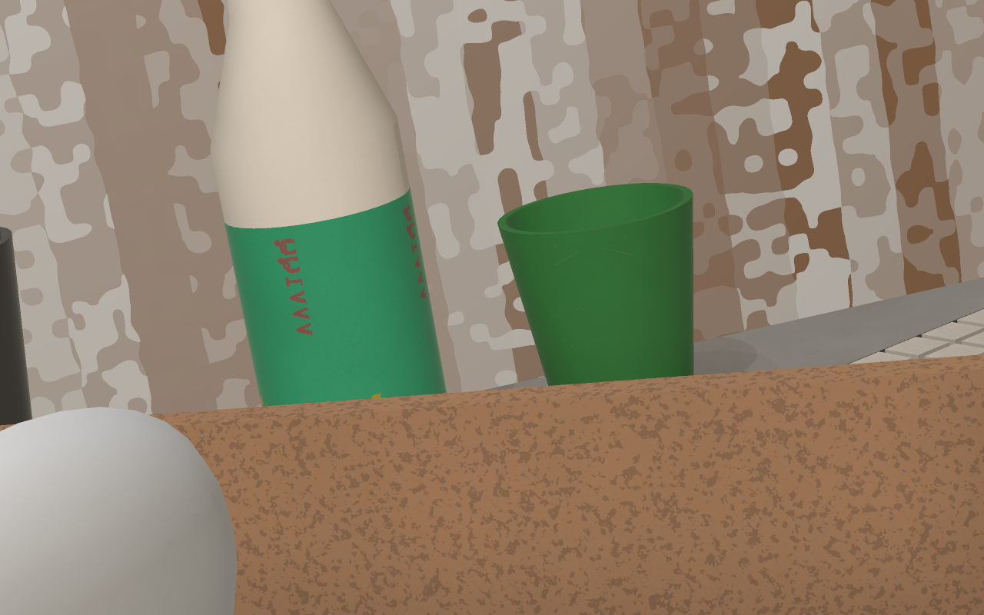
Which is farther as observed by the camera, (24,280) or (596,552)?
(24,280)

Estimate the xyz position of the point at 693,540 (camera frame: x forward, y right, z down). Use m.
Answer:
(0.541, 0.054, 0.062)

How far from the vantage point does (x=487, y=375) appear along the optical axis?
1.117 metres

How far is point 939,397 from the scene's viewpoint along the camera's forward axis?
1.676ft

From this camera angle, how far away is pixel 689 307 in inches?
29.04

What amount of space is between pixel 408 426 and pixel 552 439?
0.133 feet

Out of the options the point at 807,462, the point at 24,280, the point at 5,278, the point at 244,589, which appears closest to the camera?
the point at 807,462

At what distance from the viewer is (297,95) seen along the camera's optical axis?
2.016ft

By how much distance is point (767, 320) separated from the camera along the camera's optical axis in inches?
45.15

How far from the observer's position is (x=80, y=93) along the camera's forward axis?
1.037 meters

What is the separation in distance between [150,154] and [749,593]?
0.587 metres

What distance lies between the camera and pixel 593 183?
43.58 inches

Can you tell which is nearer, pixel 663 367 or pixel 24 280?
pixel 663 367

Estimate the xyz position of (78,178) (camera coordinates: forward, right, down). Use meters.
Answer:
(1.046, -0.213, -0.066)

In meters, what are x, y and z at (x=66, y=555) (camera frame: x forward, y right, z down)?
(0.340, -0.071, 0.041)

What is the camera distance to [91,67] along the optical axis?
1.036m

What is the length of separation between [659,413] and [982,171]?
674 mm

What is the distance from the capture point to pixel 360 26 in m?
1.061

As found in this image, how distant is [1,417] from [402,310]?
0.546 feet

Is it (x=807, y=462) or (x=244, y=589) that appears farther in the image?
(x=244, y=589)

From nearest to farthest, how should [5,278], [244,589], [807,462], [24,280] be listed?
[807,462], [244,589], [5,278], [24,280]

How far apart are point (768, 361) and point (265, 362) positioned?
0.236 meters
